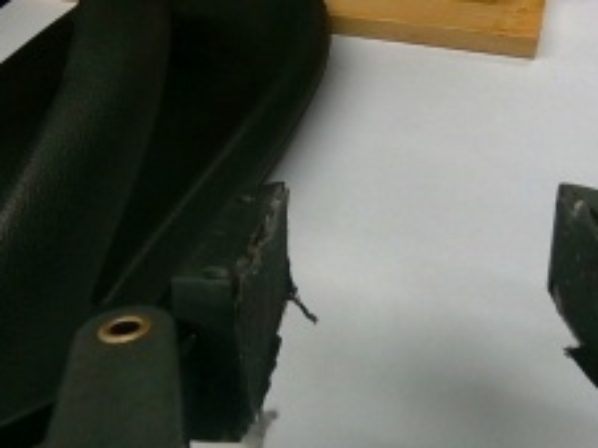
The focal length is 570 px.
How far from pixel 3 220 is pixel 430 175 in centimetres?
12.0

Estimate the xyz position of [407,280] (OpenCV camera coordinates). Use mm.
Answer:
(31, 16, 164)

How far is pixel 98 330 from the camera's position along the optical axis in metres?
0.071

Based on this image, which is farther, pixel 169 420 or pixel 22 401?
pixel 22 401

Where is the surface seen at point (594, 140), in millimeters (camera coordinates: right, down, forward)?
(100, -28, 182)

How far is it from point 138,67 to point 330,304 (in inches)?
3.27

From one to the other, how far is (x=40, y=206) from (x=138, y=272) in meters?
0.029

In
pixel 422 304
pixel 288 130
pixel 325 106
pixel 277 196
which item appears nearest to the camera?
pixel 277 196

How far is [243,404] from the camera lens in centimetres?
7.7

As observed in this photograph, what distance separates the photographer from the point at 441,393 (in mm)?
143

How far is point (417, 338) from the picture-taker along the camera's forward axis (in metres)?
0.153

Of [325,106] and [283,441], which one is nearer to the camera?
[283,441]

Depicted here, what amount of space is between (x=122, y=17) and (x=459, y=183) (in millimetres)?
112

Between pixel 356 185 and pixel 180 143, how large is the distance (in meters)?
0.057

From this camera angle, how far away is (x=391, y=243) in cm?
17.2

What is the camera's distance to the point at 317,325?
161mm

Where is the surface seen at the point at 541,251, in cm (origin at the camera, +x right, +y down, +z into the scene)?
(7.1, 0.8, 16.1)

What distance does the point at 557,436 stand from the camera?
0.132 m

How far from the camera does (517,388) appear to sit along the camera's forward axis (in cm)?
14.0

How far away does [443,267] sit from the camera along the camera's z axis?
164 mm

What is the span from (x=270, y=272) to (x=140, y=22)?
10.8 centimetres

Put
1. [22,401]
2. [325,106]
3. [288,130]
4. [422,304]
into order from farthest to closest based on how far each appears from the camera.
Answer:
1. [325,106]
2. [288,130]
3. [422,304]
4. [22,401]

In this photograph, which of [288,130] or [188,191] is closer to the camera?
[188,191]
